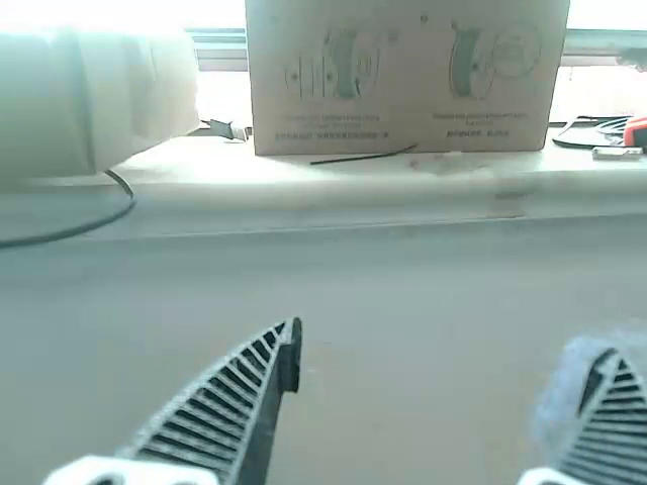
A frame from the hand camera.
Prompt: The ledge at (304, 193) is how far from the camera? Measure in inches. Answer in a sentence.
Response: Seen from the camera, the ledge at (304, 193) lies at a depth of 9.0in.

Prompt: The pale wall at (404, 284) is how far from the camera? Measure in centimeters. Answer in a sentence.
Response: The z-distance from the camera to the pale wall at (404, 284) is 29.1cm.

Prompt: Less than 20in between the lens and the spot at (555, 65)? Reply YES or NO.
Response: YES.

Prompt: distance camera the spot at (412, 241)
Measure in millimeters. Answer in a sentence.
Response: The spot at (412, 241) lies at roughly 280mm from the camera.

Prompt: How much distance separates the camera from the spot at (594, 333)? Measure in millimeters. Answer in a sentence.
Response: The camera sees the spot at (594, 333) at a depth of 326mm.

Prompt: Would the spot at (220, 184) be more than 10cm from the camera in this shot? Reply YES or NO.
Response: YES.

